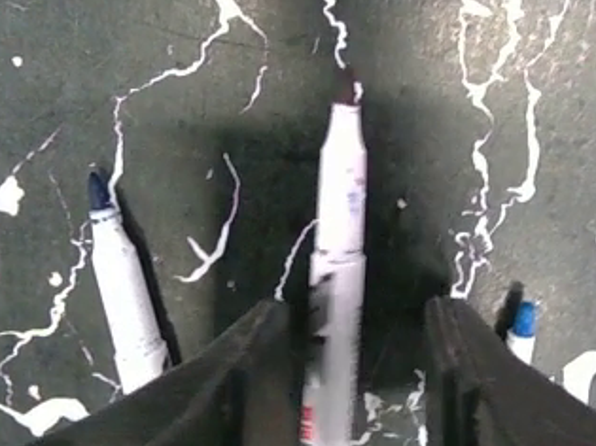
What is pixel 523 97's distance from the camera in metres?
0.138

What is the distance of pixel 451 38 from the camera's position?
0.447ft

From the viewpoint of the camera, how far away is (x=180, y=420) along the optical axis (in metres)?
0.091

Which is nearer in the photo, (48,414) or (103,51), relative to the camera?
(103,51)

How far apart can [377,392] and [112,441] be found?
0.285 feet

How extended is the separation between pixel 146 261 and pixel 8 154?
0.032 m

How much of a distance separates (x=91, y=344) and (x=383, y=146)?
0.072m

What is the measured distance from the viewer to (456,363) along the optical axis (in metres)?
0.108

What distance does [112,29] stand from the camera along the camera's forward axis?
0.140 metres

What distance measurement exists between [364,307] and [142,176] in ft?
0.166

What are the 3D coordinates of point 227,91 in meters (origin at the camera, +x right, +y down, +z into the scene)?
(-0.013, -0.024, 0.142)

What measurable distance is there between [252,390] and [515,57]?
0.077 m

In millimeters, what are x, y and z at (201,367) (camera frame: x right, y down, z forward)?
(-14, 21, 109)

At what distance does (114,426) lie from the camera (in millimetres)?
86

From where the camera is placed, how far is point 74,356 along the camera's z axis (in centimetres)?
15.9

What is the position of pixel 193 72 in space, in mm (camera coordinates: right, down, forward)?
(-19, -28, 141)

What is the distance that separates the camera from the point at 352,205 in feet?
0.460

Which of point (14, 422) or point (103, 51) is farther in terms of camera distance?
point (14, 422)

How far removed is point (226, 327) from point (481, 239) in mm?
55

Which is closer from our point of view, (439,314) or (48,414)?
(439,314)

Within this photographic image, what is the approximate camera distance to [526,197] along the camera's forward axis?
0.471 feet
